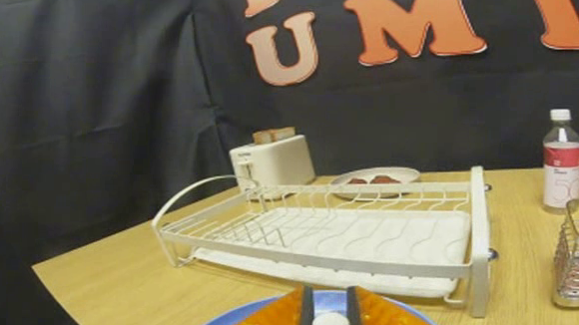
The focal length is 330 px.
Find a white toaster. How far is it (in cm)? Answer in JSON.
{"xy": [274, 160], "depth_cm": 69.6}
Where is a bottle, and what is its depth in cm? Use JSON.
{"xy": [563, 162], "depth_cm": 36.5}
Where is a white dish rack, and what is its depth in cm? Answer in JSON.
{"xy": [328, 237], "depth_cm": 46.8}
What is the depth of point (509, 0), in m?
0.553
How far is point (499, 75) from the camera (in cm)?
63.5
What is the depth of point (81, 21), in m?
0.735
